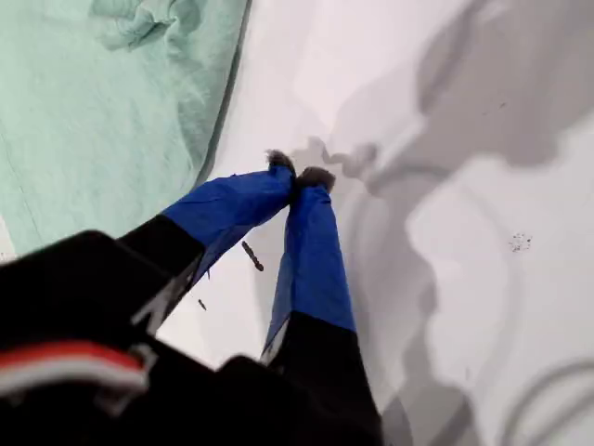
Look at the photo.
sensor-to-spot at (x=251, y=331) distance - 26.2 cm
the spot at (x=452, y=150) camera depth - 17.7 cm
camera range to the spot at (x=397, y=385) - 22.1 cm
